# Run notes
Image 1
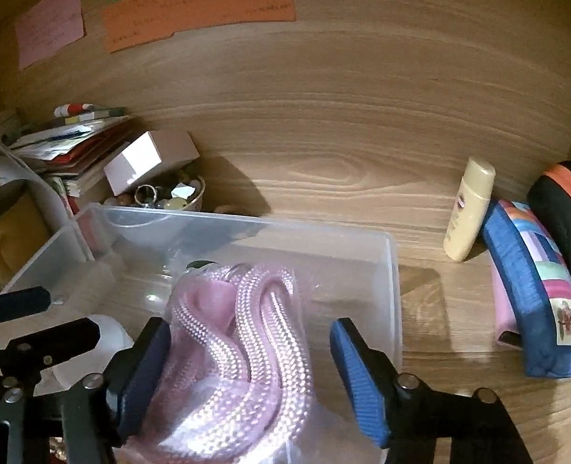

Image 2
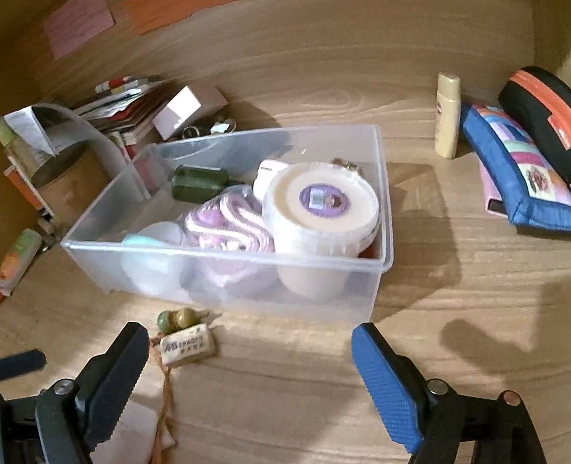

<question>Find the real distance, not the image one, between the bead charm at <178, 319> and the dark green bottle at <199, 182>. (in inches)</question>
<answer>5.7 in</answer>
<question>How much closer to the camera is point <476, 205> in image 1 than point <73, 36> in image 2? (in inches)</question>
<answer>2.7 in</answer>
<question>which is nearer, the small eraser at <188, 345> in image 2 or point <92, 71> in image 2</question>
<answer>The small eraser at <188, 345> in image 2</answer>
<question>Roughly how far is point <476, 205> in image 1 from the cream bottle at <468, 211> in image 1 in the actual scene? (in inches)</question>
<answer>0.4 in</answer>
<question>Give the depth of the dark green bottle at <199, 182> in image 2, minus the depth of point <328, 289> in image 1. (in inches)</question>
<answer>2.3 in</answer>
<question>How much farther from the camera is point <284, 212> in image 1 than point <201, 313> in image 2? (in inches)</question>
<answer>4.3 in</answer>
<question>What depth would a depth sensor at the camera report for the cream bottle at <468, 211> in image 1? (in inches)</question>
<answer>9.0 in</answer>
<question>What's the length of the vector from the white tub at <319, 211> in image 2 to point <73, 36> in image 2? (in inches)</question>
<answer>18.6 in</answer>
